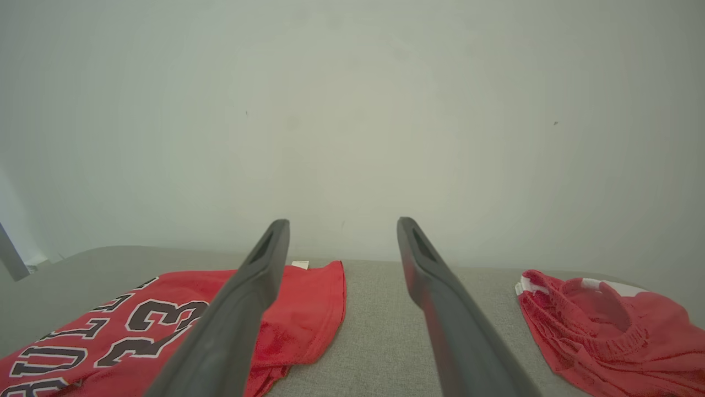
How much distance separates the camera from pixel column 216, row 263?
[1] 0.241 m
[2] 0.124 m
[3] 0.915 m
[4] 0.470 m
4
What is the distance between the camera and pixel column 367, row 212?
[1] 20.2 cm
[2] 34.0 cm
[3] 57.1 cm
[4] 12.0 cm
3
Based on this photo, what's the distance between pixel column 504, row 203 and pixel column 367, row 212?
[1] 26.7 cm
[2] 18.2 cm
1
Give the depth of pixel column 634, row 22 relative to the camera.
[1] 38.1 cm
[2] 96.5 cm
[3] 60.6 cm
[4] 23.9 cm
1
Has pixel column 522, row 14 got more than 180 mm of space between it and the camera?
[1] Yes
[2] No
1
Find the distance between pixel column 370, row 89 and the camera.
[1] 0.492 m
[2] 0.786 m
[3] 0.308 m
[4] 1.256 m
1
